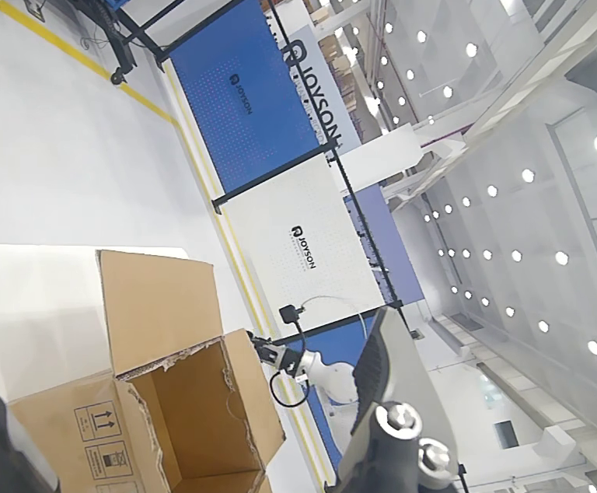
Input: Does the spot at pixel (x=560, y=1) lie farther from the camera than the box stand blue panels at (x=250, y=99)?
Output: yes
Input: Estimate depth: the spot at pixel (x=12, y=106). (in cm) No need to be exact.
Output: 137 centimetres
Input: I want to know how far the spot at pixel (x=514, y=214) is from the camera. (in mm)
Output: 6444 millimetres
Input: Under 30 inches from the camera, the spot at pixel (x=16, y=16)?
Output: no
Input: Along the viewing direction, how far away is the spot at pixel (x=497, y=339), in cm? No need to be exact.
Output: 709 centimetres
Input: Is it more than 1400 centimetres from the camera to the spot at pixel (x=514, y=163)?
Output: no
